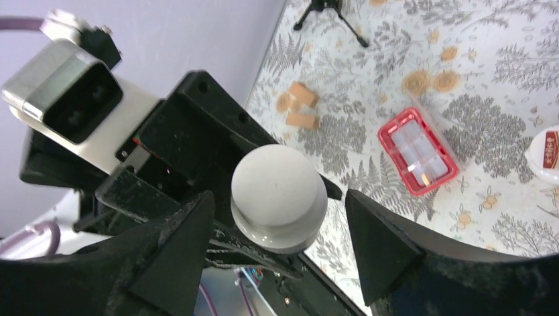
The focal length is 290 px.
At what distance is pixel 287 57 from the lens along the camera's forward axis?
64.1 cm

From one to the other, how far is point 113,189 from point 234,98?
66.0 cm

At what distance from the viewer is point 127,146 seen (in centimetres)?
18.3

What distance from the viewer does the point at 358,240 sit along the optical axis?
0.124 meters

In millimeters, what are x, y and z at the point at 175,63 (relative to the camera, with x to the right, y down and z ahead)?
(-237, -218, 666)

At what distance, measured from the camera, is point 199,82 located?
0.185 metres

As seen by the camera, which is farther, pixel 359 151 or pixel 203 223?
pixel 359 151

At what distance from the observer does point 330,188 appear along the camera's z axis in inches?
7.22

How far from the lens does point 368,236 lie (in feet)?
0.361

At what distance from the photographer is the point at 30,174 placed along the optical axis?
0.212 metres

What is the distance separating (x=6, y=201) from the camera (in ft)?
1.935

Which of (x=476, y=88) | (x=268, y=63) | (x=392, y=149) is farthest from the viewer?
(x=268, y=63)

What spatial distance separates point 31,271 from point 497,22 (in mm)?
479

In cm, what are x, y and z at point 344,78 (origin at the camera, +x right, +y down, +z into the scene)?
(11.7, -14.2, 51.9)

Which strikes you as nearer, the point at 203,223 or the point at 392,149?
the point at 203,223

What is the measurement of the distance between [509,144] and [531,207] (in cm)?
7.3

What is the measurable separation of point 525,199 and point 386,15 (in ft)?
1.104

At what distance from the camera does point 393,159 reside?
0.413 metres

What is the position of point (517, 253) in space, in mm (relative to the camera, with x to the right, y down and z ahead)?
(261, 105, 312)

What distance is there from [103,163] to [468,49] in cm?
43.4

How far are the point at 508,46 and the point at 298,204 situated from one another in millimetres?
378

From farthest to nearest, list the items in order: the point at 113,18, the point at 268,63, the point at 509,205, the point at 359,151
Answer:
1. the point at 268,63
2. the point at 113,18
3. the point at 359,151
4. the point at 509,205

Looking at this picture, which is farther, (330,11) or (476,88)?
(330,11)
